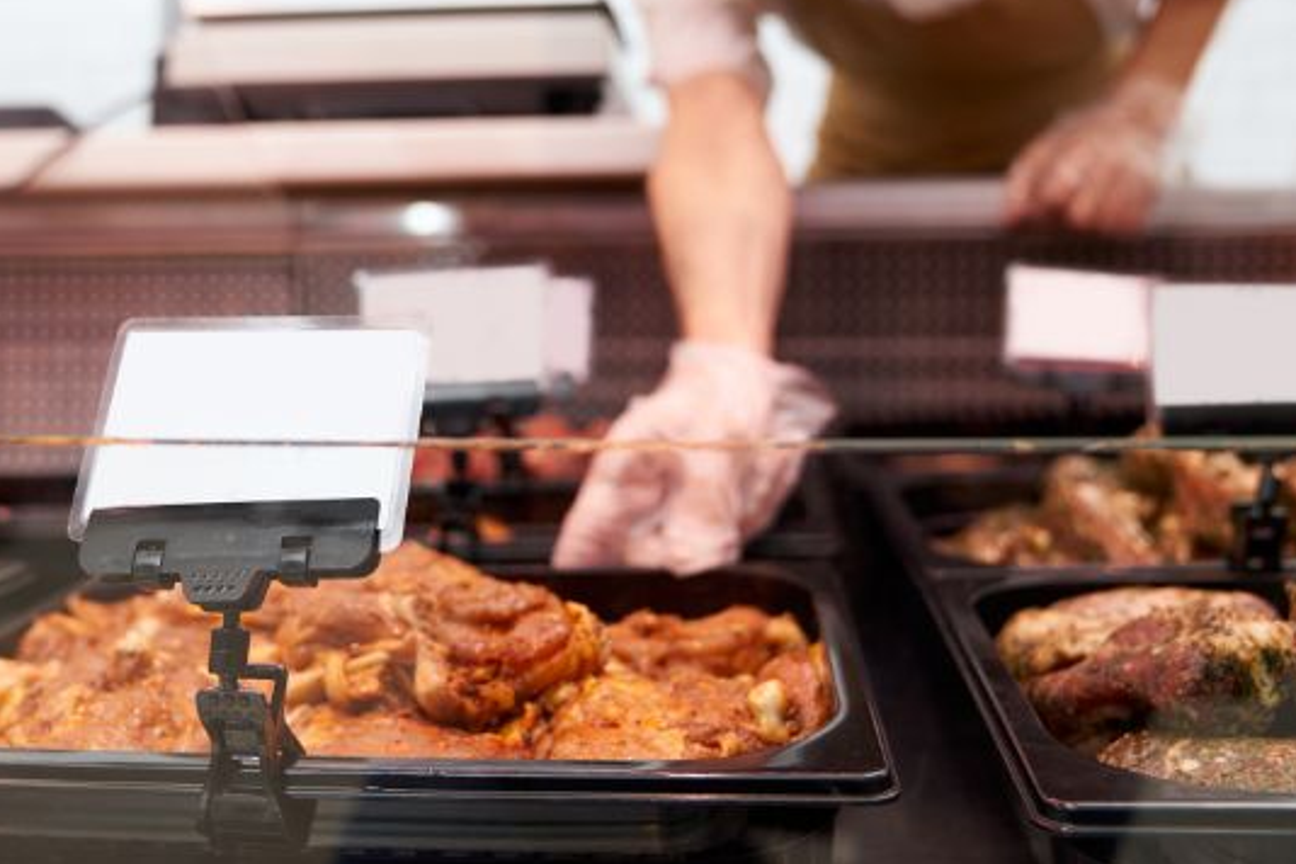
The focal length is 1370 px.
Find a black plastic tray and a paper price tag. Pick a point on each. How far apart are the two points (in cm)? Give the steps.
Black plastic tray: at (362, 787), depth ≈ 33.5 cm
Paper price tag: at (258, 408), depth ≈ 36.7 cm
Offset across the image ≈ 9.8 cm
Depth offset = 36.7 - 33.5 = 3.2 cm
Total distance = sqrt(offset across the image^2 + depth offset^2) = sqrt(9.8^2 + 3.2^2) = 10.3 cm
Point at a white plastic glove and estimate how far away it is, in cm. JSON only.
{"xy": [695, 479], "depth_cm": 55.0}
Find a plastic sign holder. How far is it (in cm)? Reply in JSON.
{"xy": [251, 508], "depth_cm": 34.3}
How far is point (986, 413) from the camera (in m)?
0.797
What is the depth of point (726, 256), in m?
0.685
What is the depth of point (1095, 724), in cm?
40.2
